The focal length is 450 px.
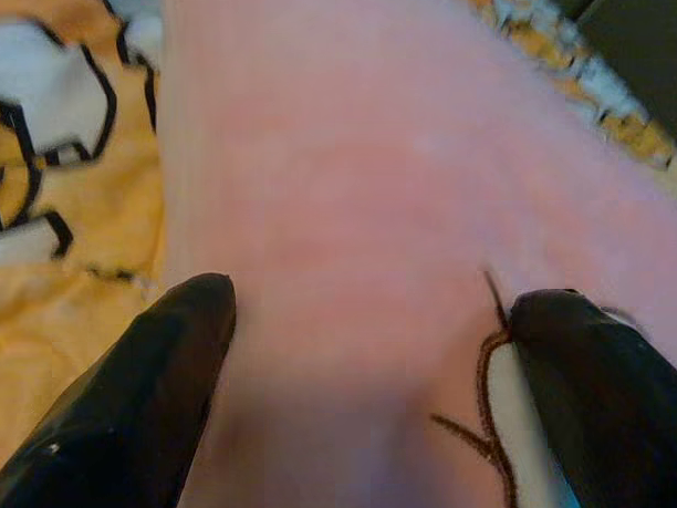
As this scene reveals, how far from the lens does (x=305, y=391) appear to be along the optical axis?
0.094m

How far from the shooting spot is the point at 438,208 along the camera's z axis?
0.123 metres

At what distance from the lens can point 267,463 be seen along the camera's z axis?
0.284 ft

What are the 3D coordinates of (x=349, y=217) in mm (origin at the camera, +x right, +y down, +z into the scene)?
(3, -10, 119)

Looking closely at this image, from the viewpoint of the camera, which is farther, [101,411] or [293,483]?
[293,483]

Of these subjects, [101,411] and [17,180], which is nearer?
[101,411]

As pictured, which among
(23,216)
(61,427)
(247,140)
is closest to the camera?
(61,427)

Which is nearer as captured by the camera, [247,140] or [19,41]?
[247,140]

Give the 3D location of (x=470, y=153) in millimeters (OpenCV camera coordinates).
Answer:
(41, -31, 141)

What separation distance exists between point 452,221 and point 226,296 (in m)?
0.062

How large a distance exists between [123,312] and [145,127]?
0.434 feet

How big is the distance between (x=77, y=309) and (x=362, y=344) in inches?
5.13

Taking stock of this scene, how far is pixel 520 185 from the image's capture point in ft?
0.459

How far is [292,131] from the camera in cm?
13.6

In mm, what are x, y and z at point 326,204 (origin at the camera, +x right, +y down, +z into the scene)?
(-3, -13, 121)

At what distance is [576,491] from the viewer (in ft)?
0.251

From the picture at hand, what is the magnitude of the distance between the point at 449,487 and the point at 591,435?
29 millimetres

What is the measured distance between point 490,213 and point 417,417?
0.203 feet

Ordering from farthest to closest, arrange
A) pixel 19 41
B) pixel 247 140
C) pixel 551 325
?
1. pixel 19 41
2. pixel 247 140
3. pixel 551 325

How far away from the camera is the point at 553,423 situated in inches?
3.27

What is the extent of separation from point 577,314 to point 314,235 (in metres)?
0.062

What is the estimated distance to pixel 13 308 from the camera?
0.169m

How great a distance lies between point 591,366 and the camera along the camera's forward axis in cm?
7.3
